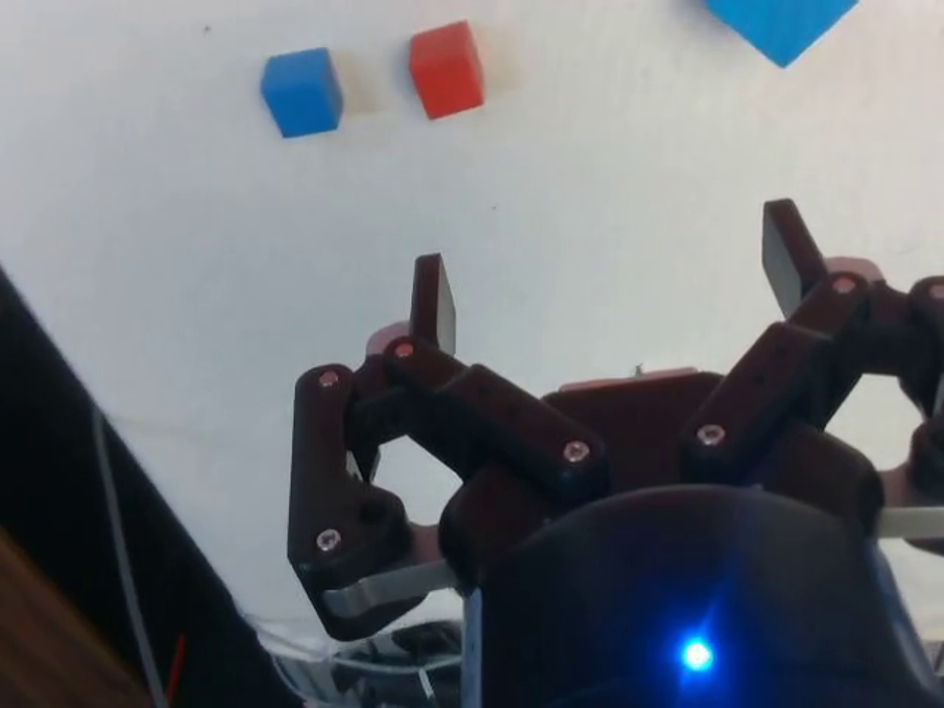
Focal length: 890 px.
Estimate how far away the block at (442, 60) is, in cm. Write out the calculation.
True span ≈ 4.0 cm
Endpoints: (433, 28), (458, 111)
Span in the image = √((458 - 433)² + (111 - 28)²) = 87 px
Distance = focal length × true span / span in the image = 890 × 4.0 / 87 = 40.9 cm
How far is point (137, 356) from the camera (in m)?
0.60
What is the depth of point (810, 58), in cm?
44.1
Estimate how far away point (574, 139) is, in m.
0.47
